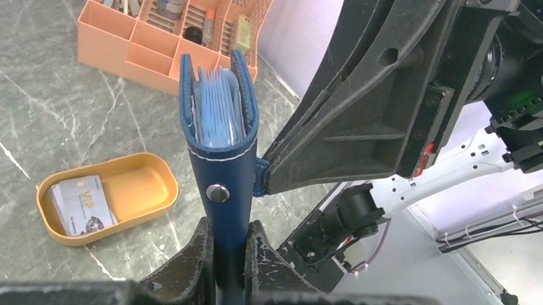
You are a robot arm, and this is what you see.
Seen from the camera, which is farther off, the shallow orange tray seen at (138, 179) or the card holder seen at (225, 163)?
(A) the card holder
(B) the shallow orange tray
B
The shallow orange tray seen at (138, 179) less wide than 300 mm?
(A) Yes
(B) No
A
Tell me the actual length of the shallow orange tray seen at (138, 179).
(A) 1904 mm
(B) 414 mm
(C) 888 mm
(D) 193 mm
D
